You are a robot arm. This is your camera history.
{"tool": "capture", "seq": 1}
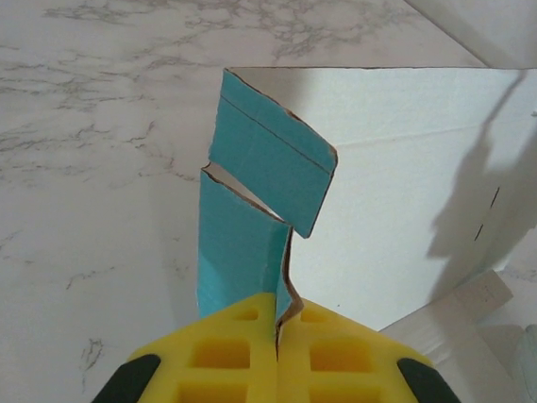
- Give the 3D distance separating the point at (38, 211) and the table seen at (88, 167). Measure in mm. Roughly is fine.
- roughly 40 mm
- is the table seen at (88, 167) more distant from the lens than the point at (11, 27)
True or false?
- false
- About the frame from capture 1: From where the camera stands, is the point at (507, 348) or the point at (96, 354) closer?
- the point at (96, 354)
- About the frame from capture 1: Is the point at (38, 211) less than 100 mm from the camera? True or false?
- false
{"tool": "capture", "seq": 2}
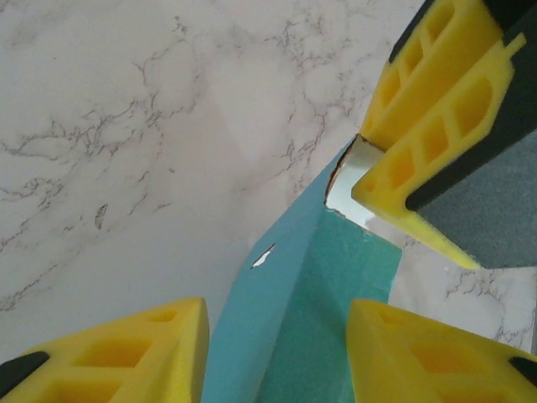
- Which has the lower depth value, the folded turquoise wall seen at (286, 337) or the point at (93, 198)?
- the folded turquoise wall seen at (286, 337)
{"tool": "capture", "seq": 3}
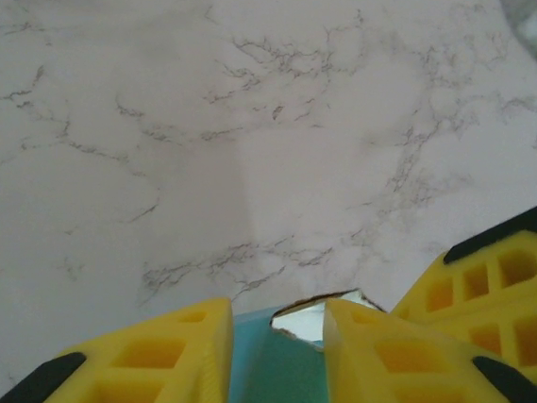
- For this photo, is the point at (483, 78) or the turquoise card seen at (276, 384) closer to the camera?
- the turquoise card seen at (276, 384)
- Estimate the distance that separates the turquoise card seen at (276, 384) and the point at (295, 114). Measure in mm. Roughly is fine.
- roughly 213 mm
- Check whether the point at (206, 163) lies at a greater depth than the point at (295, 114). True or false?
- false
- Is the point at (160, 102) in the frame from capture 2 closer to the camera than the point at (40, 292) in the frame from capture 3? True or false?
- false
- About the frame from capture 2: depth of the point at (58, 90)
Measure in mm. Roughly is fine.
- roughly 221 mm
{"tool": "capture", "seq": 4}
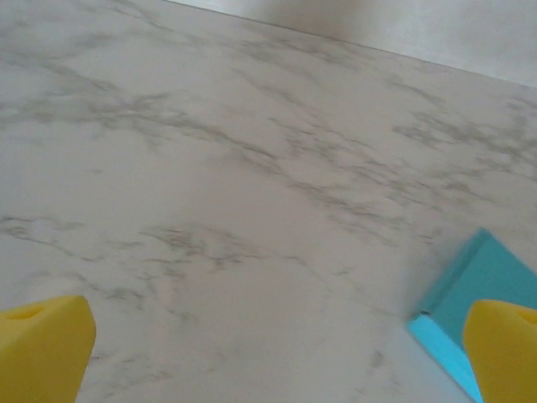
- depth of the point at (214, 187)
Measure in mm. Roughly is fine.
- roughly 326 mm
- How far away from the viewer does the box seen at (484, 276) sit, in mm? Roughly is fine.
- roughly 311 mm
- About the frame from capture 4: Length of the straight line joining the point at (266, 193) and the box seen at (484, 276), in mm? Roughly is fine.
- roughly 203 mm
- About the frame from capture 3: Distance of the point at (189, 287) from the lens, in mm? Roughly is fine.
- roughly 210 mm
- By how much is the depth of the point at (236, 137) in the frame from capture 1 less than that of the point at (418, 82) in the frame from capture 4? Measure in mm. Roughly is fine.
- 417 mm
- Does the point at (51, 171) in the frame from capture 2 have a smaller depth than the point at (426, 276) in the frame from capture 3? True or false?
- false
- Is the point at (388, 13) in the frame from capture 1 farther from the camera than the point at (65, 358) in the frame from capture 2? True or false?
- true
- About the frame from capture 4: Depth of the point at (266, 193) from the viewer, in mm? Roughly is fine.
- roughly 338 mm
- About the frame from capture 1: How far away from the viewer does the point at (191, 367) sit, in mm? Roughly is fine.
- roughly 63 mm
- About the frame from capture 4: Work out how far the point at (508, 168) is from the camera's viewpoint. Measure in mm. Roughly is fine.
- roughly 465 mm
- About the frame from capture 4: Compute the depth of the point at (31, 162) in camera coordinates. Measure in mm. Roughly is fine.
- roughly 292 mm
